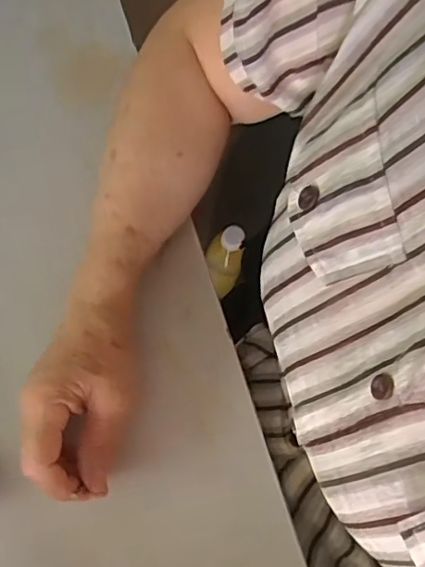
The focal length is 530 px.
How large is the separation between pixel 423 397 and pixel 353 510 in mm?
74

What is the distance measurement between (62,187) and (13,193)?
0.044 metres

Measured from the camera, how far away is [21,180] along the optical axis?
0.460 meters

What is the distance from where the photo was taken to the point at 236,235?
0.993m

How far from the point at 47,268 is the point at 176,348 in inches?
5.34

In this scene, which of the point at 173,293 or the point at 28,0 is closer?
the point at 173,293

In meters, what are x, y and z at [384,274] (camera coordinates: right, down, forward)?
(0.081, -0.001, 0.283)

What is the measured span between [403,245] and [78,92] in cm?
33.6

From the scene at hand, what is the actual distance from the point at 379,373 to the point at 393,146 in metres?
0.107

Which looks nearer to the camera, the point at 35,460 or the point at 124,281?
the point at 35,460

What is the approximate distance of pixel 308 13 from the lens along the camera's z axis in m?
0.336

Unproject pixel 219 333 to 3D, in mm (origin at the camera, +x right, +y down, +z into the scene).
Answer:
(3, 44, 442)

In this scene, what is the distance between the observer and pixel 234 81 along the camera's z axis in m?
0.401

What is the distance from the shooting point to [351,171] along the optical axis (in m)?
0.292

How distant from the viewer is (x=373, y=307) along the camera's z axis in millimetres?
288

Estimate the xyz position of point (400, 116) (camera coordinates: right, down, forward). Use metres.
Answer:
(0.081, -0.073, 0.274)

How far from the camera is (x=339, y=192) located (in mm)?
296

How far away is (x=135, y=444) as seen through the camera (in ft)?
1.316

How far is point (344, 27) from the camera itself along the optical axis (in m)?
0.319

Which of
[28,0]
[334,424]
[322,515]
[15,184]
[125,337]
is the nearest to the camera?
[334,424]

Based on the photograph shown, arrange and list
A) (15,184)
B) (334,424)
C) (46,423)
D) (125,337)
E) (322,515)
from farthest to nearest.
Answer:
(15,184) → (322,515) → (125,337) → (46,423) → (334,424)

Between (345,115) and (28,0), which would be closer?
(345,115)

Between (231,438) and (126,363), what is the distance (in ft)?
0.378
